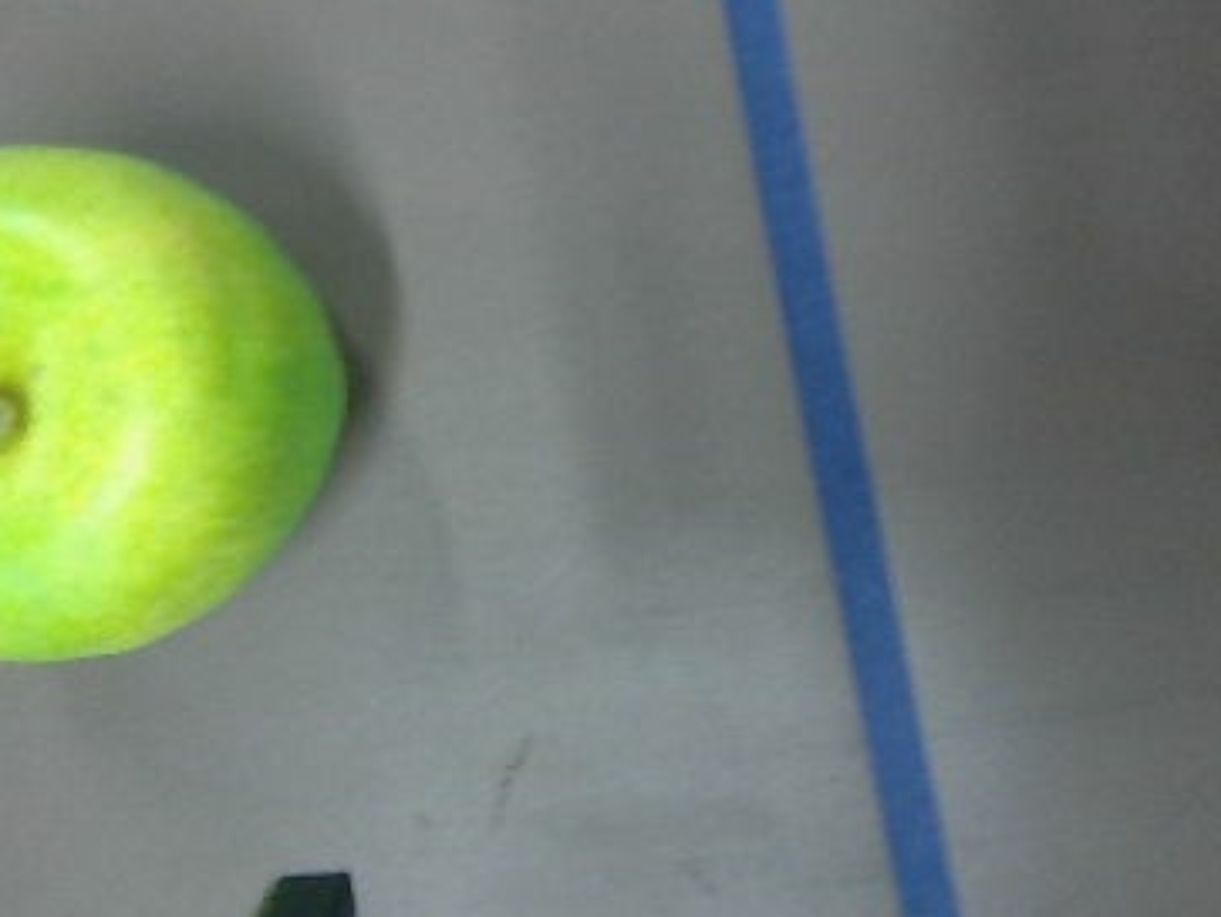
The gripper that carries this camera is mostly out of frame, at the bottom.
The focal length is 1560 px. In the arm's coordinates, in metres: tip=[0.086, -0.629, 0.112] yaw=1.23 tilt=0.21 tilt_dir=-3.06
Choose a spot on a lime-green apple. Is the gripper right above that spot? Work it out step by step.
Lime-green apple: at (62, 392)
Going straight down, the gripper lands at: (840, 717)
Gap right in the picture ≈ -0.113 m
Gap up in the picture ≈ 0.058 m
Picture right, in the arm's axes = (cos(yaw), sin(yaw)) = (cos(1.23), sin(1.23)) = (0.334, 0.942)
Picture up, in the arm's axes = (-sin(yaw), cos(yaw)) = (-0.942, 0.334)
Move = gap right × picture right + gap up × picture up = -0.113 × (0.334, 0.942) + 0.058 × (-0.942, 0.334) = (-0.092, -0.087) m
Target = tip + move = (0.086, -0.629) + (-0.092, -0.087) = (-0.006, -0.716) m
Distance to move = √((-0.092)² + (-0.087)²) = 0.127 m
Lined up (within 0.02 m)? 0.127 ≥ 0.02, so no
